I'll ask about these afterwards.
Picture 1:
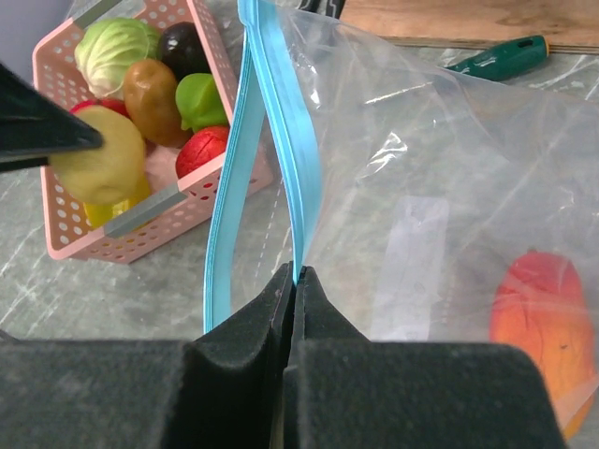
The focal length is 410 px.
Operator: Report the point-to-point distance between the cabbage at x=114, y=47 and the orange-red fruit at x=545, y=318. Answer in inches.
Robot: roughly 18.5 inches
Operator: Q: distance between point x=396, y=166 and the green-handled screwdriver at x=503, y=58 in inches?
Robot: roughly 4.7 inches
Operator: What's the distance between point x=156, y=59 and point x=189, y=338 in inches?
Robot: roughly 11.8 inches
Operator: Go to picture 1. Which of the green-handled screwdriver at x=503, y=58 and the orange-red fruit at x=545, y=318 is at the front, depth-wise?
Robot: the orange-red fruit
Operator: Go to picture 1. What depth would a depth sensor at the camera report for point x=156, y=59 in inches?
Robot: roughly 17.7 inches
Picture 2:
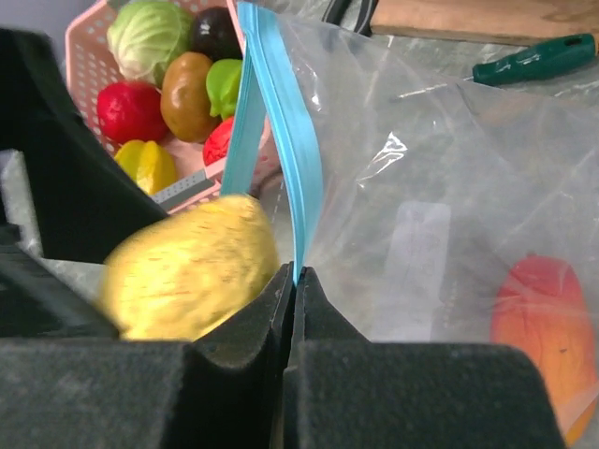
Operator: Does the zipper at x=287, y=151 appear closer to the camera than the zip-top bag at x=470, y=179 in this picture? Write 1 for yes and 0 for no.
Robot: 1
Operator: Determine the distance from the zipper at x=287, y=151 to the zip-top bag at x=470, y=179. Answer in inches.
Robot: roughly 9.3 inches
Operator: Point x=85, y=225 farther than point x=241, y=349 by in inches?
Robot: roughly 4.4 inches
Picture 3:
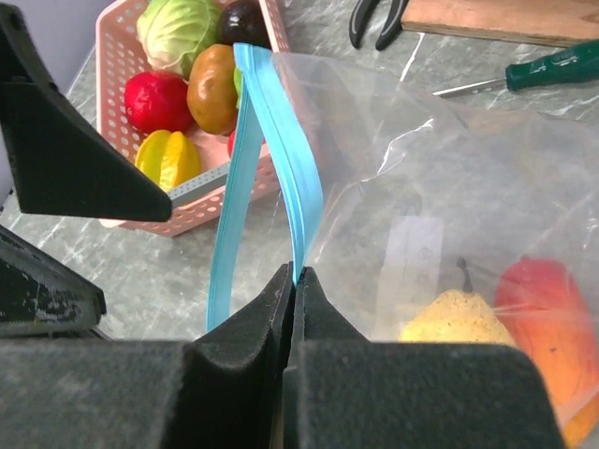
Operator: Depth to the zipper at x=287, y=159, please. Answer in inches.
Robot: roughly 5.1 inches
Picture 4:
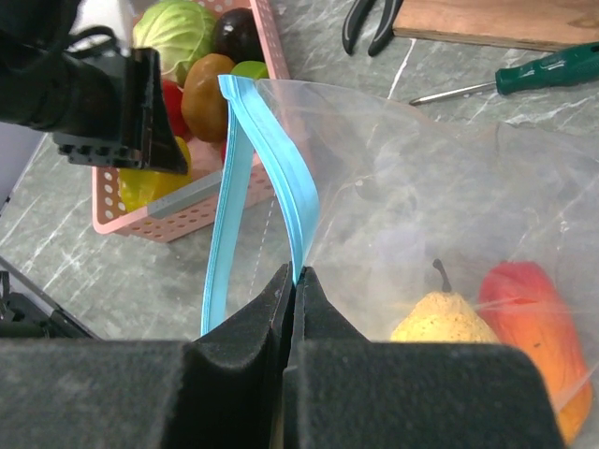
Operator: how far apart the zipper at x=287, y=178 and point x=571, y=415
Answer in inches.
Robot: roughly 8.9 inches
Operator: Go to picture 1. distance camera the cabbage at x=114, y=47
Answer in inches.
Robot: roughly 17.0 inches
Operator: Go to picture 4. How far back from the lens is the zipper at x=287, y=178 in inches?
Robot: roughly 5.2 inches
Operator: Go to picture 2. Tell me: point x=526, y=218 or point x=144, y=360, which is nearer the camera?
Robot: point x=144, y=360
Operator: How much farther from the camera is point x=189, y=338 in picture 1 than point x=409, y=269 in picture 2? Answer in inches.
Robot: 2.5 inches
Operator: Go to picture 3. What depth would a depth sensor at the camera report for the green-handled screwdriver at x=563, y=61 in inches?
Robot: roughly 11.8 inches
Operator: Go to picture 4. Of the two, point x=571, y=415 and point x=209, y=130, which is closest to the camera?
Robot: point x=571, y=415
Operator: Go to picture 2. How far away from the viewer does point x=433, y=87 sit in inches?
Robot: roughly 14.0 inches
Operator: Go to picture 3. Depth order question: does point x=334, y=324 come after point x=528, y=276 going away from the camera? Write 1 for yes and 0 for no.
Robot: 0
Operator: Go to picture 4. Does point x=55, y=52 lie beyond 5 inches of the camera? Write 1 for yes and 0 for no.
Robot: 1
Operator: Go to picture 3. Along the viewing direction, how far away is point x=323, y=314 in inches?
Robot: roughly 3.7 inches
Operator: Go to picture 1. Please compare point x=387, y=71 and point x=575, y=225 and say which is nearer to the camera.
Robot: point x=575, y=225
